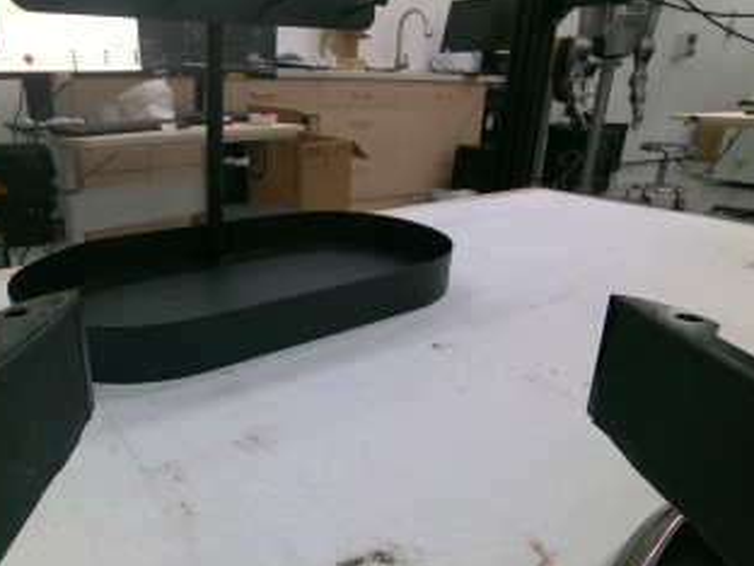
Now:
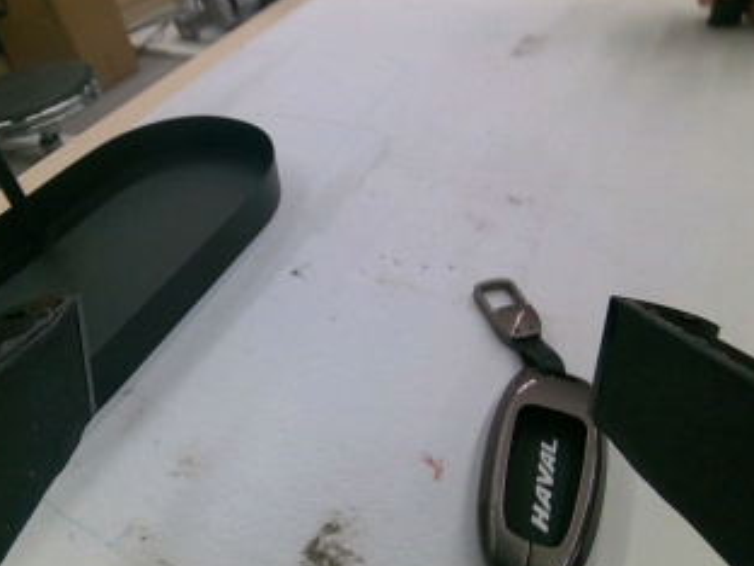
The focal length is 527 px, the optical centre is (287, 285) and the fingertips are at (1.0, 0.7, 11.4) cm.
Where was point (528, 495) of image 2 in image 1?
out of view
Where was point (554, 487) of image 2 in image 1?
out of view
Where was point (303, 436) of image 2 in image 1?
[386, 467]
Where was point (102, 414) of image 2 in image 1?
[193, 380]
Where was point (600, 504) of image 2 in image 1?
out of view
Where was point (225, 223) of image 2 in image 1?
[364, 280]
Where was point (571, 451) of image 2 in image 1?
out of view
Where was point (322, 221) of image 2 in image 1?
[480, 320]
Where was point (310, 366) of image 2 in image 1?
[421, 416]
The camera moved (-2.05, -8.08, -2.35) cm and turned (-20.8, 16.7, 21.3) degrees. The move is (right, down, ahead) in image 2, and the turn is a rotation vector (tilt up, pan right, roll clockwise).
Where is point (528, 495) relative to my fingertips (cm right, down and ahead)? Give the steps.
Same point in image 1: out of view, so can't triangulate
Estimated depth ~ 18.9 cm
Right of the camera = (x - centre x) * depth / focal length = (528 - 287) * 18.9 / 527 = 8.6 cm
Down from the camera = (y - centre y) * depth / focal length = (495 - 285) * 18.9 / 527 = 7.5 cm
Offset = (right, down, depth) - fingertips = (8.6, 7.5, 18.9) - (1.0, 0.7, 11.4) = (7.6, 6.8, 7.5) cm
Would the fingertips close on that exact spot? no
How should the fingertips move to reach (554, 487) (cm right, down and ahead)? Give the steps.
Same point in image 1: out of view, so can't triangulate
Estimated depth ~ 18.9 cm
Right of the camera = (x - centre x) * depth / focal length = (554 - 287) * 18.9 / 527 = 9.6 cm
Down from the camera = (y - centre y) * depth / focal length = (487 - 285) * 18.9 / 527 = 7.2 cm
Offset = (right, down, depth) - fingertips = (9.6, 7.2, 18.9) - (1.0, 0.7, 11.4) = (8.6, 6.5, 7.5) cm
Would the fingertips close on that exact spot? no
